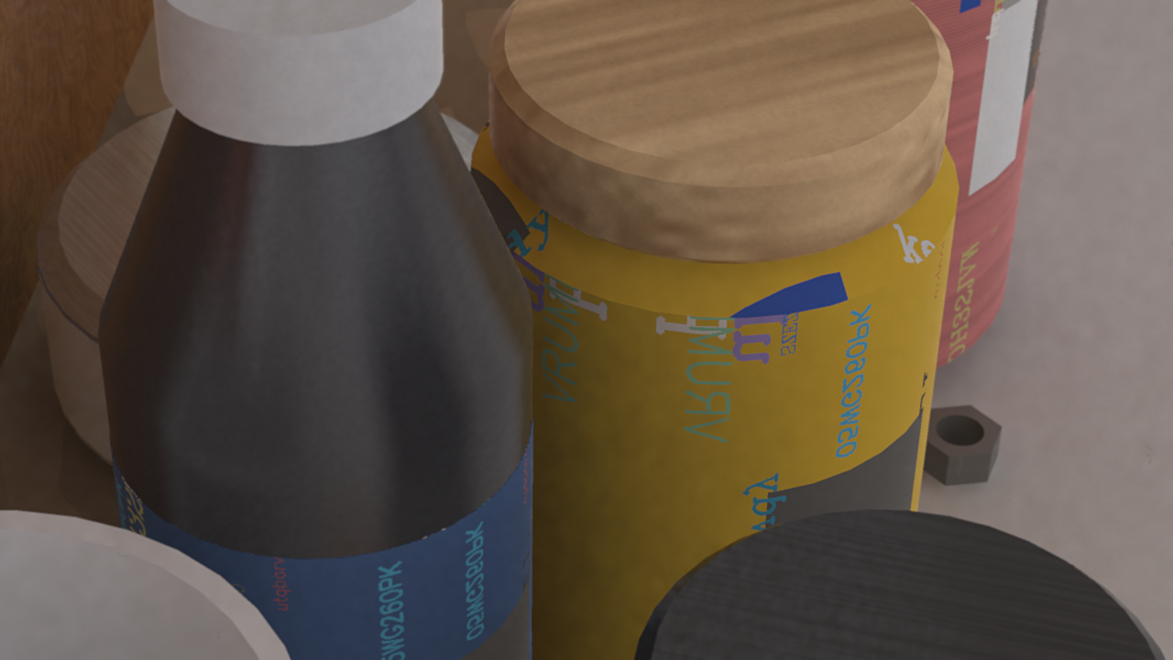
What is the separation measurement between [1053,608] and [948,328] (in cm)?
18.0

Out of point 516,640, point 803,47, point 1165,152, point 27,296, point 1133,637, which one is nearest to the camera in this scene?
point 1133,637

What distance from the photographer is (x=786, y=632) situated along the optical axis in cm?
26.5

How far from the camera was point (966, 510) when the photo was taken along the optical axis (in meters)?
0.43

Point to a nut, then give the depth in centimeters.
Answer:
[960,445], 44.5 centimeters

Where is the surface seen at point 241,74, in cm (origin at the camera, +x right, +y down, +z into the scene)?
(-3.5, -2.6, 25.9)

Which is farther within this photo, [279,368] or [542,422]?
[542,422]

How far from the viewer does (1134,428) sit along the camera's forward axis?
44.9cm

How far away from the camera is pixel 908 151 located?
323mm

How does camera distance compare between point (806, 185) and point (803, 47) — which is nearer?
point (806, 185)

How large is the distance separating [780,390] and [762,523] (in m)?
0.02

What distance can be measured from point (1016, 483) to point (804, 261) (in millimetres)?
126

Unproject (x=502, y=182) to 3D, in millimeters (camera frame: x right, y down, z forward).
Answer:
(-11, -19, 339)

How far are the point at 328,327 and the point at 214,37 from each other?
34 mm

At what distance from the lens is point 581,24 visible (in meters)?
0.34

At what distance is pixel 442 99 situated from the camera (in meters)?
0.53

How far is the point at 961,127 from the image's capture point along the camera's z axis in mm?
418

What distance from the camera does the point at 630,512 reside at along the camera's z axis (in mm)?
345
